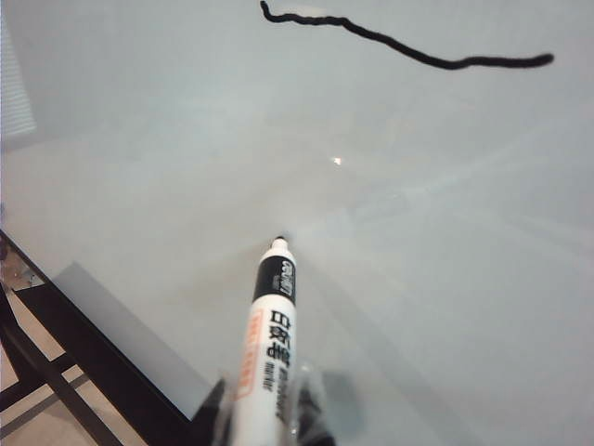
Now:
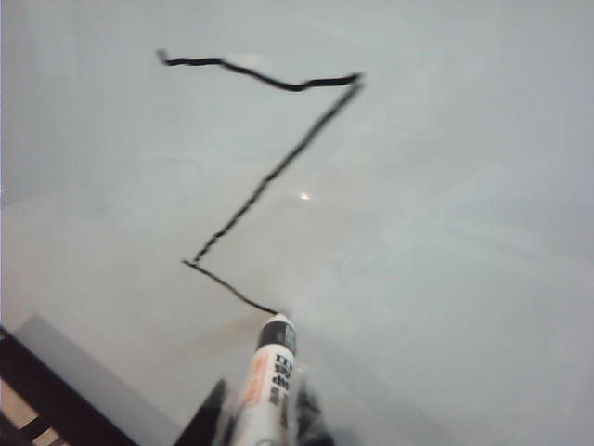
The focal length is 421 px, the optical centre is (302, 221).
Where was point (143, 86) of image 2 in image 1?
[236, 44]
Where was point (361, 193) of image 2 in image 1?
[511, 203]
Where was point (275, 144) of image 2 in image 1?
[401, 130]
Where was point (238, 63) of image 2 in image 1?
[368, 27]
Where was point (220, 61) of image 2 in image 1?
[346, 22]
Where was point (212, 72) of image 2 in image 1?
[328, 32]
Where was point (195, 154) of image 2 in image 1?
[291, 130]
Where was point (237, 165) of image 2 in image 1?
[343, 149]
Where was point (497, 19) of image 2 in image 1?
out of view
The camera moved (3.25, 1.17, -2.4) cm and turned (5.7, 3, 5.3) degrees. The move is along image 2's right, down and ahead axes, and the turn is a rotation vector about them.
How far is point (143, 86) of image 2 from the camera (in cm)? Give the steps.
In image 1: (236, 44)
Lens distortion: small
Without the rotation = (236, 44) rotated by (-5.7, -3, -5.3) degrees = (202, 97)
Parallax in x = 202 − 143 = 59 px
Pixels from centre = 202 − 302 = -100 px
Depth = (focal length × move right − pixels from centre × move ahead) / parallax = (421 × 3.25 − (-100) × (-2.4)) / 59 = (1368.25 − 240) / 59 = 1128.25 / 59 = 19.1 cm
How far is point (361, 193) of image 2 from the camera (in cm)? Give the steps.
In image 1: (511, 203)
Lens distortion: small
Without the rotation = (511, 203) rotated by (-5.7, -3, -5.3) degrees = (483, 227)
Parallax in x = 483 − 361 = 122 px
Pixels from centre = 483 − 302 = 181 px
Depth = (focal length × move right − pixels from centre × move ahead) / parallax = (421 × 3.25 − 181 × (-2.4)) / 122 = (1368.25 − (-434.4)) / 122 = 1802.65 / 122 = 14.8 cm
